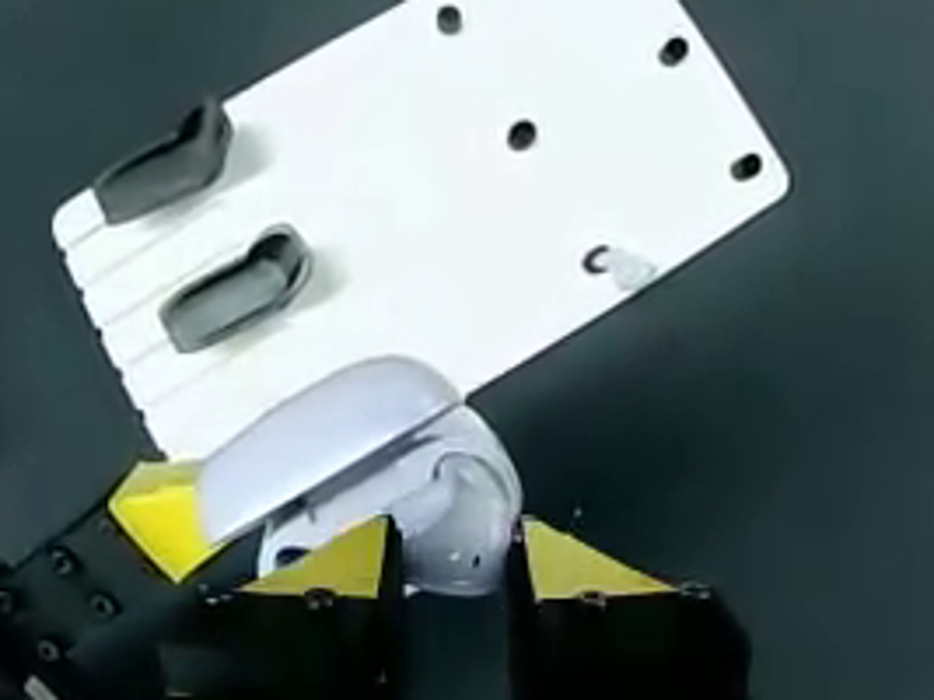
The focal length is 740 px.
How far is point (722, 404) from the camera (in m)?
0.306
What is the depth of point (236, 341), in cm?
29.6
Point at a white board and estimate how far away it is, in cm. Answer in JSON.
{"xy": [533, 117], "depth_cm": 30.9}
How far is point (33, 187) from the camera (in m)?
0.310
